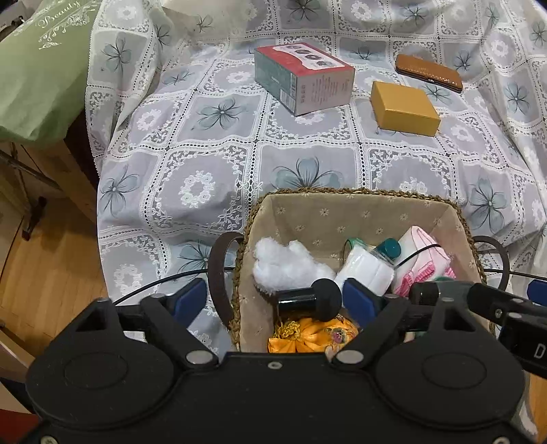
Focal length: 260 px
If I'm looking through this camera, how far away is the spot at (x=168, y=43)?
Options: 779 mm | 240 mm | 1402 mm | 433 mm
433 mm
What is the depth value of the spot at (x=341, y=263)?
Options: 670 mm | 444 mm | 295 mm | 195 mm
295 mm
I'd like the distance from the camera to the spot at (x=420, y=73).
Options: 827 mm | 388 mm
388 mm
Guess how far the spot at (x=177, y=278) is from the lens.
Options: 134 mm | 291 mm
291 mm
